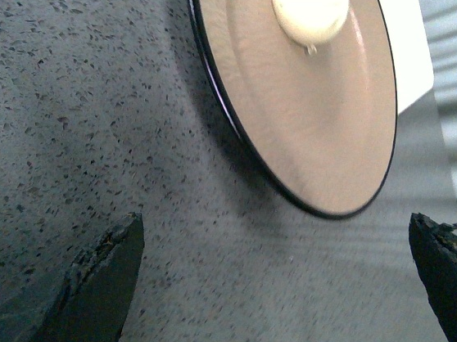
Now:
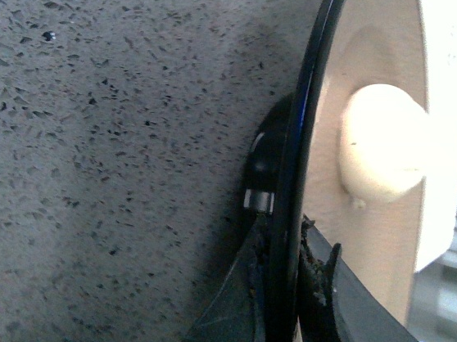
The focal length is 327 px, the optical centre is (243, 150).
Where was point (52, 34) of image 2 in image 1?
out of view
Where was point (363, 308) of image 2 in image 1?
on the gripper
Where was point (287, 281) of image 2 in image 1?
on the gripper
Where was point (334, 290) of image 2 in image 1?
on the gripper
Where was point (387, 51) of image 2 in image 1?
out of view
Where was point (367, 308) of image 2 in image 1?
on the gripper
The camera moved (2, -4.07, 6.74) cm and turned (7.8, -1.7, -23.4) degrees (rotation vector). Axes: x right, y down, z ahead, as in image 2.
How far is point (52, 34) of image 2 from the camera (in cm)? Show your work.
In image 1: out of view, so can't triangulate
Depth: about 8.8 cm
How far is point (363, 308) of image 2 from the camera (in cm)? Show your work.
In image 1: it moves with the camera, so can't triangulate
Depth: about 6.3 cm
